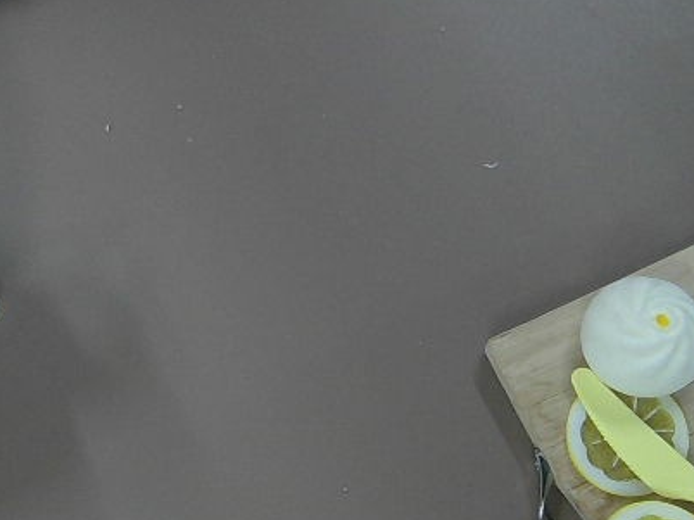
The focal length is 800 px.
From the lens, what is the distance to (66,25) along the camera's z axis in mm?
526

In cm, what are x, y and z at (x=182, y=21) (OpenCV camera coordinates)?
(-10.5, -15.1, 52.0)

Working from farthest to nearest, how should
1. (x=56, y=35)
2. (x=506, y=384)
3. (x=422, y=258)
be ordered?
(x=56, y=35) > (x=422, y=258) > (x=506, y=384)

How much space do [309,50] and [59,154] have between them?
0.167 meters

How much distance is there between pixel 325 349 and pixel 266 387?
39mm

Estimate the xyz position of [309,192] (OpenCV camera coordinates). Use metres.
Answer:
(-0.022, -0.039, 0.475)

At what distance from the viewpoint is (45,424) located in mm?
437

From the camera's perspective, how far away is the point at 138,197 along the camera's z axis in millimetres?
481

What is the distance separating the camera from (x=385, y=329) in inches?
17.48

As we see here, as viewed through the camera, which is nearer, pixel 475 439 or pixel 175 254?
pixel 475 439

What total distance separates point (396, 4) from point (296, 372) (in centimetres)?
23.9

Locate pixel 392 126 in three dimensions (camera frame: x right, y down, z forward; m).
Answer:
(0.027, -0.078, 0.486)

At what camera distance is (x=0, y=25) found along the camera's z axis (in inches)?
20.85

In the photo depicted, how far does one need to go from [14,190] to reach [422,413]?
281mm

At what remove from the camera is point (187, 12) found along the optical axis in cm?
52.2

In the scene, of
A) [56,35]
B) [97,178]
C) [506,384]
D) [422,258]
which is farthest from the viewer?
[56,35]

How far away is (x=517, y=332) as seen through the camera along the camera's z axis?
0.422 meters

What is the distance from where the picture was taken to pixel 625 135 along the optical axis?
0.474m

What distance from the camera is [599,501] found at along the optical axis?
39.0cm

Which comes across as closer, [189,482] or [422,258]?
[189,482]

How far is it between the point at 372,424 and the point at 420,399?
0.095 feet

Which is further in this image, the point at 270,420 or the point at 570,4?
the point at 570,4

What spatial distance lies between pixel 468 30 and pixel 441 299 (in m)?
0.171
